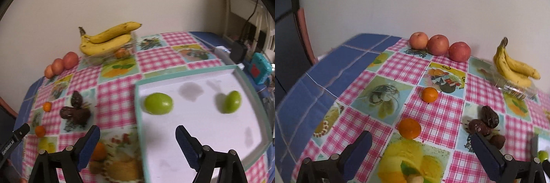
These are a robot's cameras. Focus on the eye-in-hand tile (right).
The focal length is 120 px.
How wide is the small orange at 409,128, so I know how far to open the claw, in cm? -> Somewhere near 3.8cm.
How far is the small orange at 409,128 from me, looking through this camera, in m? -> The small orange at 409,128 sits about 0.193m away.
